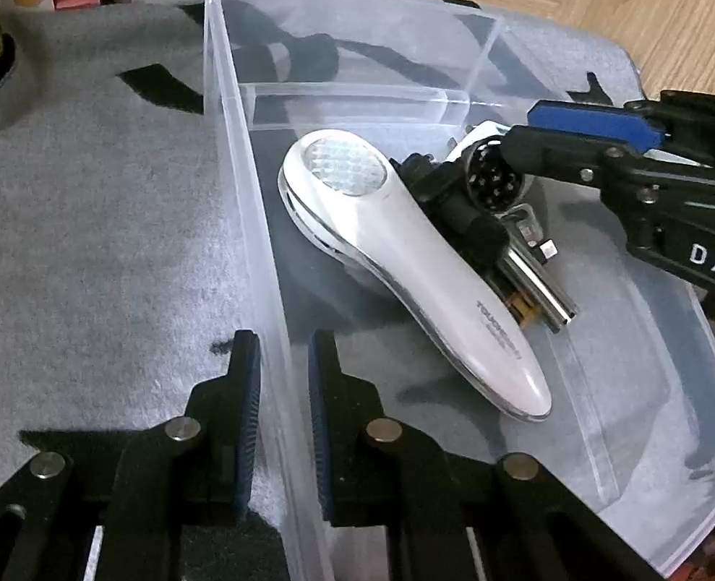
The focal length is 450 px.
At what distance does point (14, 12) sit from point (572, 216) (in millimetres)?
365

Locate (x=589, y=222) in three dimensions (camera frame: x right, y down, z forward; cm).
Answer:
(14.9, -3.8, 25.4)

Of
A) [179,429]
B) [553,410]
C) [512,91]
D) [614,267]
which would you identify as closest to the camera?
[179,429]

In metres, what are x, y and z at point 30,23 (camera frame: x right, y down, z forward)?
(-0.187, -0.153, 0.171)

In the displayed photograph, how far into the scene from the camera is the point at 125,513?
54 mm

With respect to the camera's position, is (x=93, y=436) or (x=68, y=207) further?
(x=68, y=207)

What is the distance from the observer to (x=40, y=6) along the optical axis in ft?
0.563

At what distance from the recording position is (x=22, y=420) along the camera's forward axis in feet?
0.397

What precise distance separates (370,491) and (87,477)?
0.049 meters

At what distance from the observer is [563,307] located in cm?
17.9

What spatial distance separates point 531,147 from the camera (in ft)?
0.503

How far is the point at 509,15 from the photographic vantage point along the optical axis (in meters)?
0.368

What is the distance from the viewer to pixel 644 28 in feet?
1.148

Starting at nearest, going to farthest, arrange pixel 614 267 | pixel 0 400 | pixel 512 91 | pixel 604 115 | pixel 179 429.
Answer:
1. pixel 179 429
2. pixel 0 400
3. pixel 604 115
4. pixel 512 91
5. pixel 614 267

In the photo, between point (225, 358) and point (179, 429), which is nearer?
point (179, 429)

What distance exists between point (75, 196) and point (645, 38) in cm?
54.0

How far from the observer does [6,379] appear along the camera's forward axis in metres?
0.125

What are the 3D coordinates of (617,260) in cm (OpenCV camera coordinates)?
(16.4, -1.3, 24.5)

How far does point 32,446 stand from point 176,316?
0.250ft

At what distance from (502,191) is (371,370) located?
9.1 cm

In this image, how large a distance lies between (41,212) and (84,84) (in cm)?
9.0

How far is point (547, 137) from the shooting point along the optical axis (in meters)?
0.149

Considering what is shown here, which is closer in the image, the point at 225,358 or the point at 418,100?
the point at 225,358
